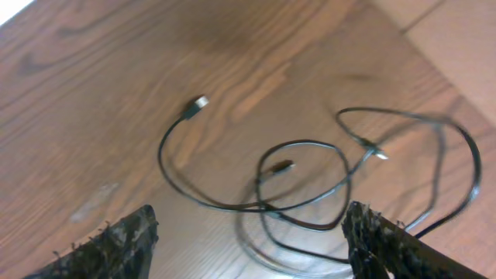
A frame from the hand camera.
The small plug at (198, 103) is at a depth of 366 mm.
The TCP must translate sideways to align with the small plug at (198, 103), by 70 mm to the left.
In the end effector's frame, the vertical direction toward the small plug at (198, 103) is down.
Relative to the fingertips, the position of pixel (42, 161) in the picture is higher.
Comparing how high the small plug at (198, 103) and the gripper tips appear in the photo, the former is higher.
